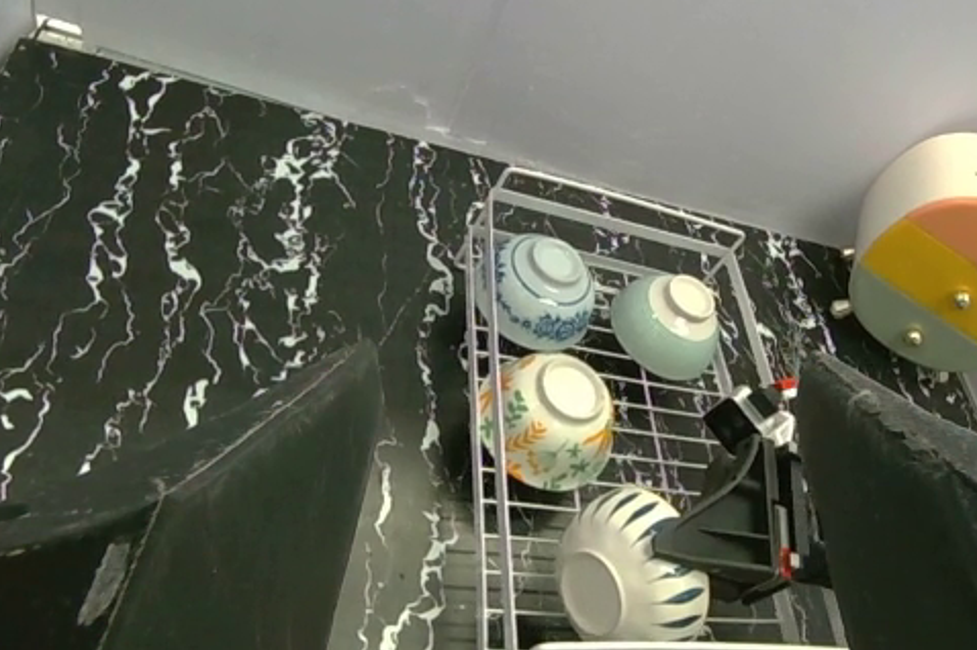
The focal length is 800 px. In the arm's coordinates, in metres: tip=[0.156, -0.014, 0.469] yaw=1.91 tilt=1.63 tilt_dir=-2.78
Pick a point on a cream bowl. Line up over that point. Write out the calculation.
Cream bowl: at (622, 595)
Spot straight below the gripper: below the picture
Error right in the picture ~ 0.184 m
Error up in the picture ~ 0.103 m
Picture right, in the arm's axes = (cos(yaw), sin(yaw)) = (cos(1.91), sin(1.91)) = (-0.333, 0.943)
Picture up, in the arm's axes = (-sin(yaw), cos(yaw)) = (-0.943, -0.333)
Move = error right * picture right + error up * picture up = 0.184 * (-0.333, 0.943) + 0.103 * (-0.943, -0.333) = (-0.158, 0.139) m
Target = tip + move = (0.156, -0.014) + (-0.158, 0.139) = (-0.002, 0.125) m
Length of the move = sqrt((-0.158)**2 + 0.139**2) = 0.210 m
Already lined up (within 0.02 m)? 0.210 >= 0.02, so no
